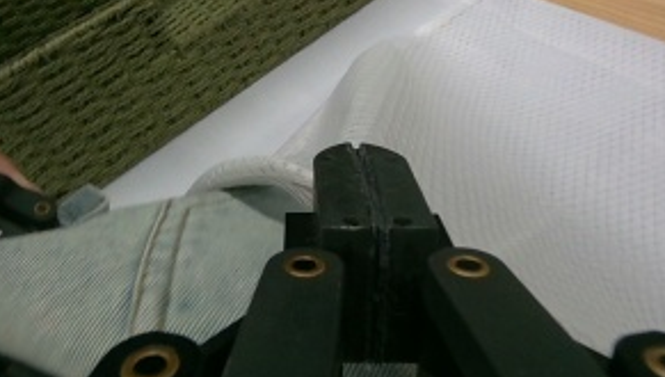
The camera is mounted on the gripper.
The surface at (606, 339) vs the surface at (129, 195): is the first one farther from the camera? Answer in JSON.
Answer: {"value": false}
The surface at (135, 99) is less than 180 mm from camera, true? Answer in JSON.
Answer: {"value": false}
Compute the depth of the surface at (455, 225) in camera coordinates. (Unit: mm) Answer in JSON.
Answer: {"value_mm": 313}
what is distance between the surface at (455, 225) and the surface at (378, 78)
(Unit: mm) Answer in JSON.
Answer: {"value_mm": 137}
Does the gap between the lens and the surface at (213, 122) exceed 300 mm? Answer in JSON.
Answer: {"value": true}
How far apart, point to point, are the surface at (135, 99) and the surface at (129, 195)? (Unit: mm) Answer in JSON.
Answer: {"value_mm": 74}
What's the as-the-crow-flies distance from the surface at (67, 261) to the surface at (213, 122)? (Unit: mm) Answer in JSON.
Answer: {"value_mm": 285}
